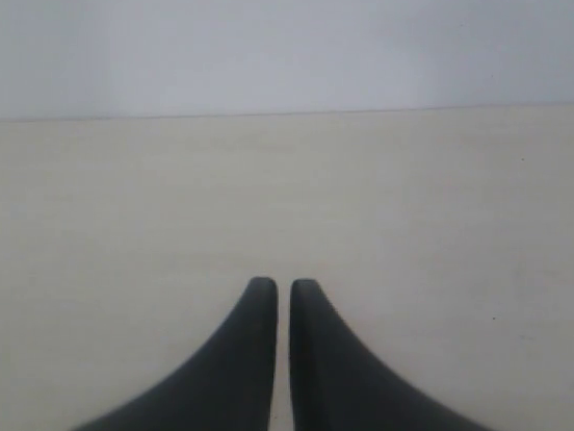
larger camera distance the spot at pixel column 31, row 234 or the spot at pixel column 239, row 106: The spot at pixel column 239, row 106.
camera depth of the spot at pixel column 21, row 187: 47.6 centimeters.
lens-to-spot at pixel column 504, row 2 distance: 49.0 centimeters.
